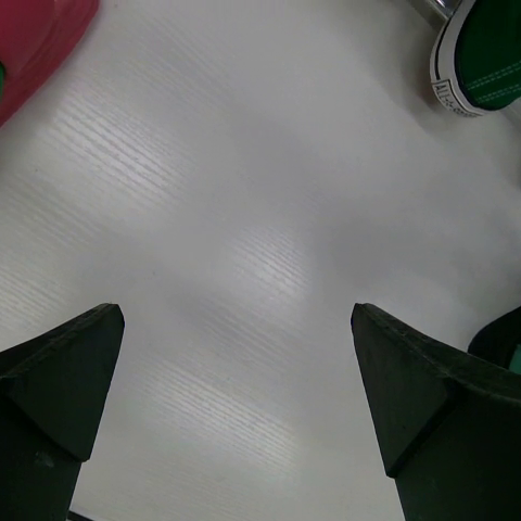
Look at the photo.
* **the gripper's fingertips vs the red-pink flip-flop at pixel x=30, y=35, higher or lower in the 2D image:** lower
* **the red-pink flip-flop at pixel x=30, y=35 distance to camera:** 20.0cm
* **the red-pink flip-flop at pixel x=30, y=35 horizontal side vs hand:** left
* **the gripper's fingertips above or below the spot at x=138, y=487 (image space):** above
